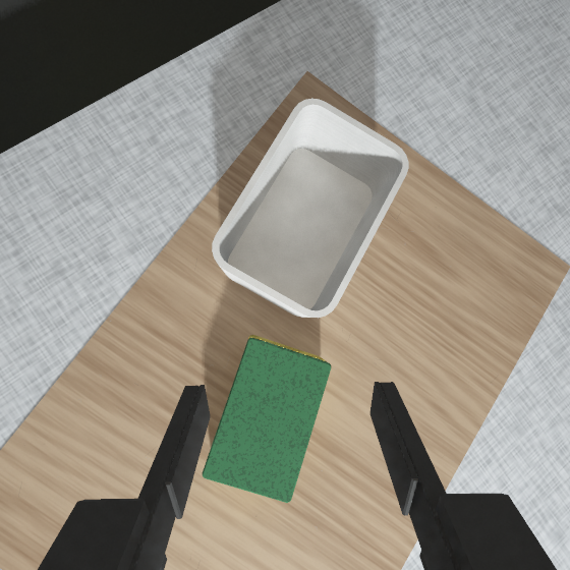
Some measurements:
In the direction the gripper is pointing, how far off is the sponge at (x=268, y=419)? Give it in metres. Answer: 0.056 meters
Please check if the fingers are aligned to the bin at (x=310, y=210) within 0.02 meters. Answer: no
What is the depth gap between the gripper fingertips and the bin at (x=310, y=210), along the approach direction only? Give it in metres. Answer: 0.167 meters
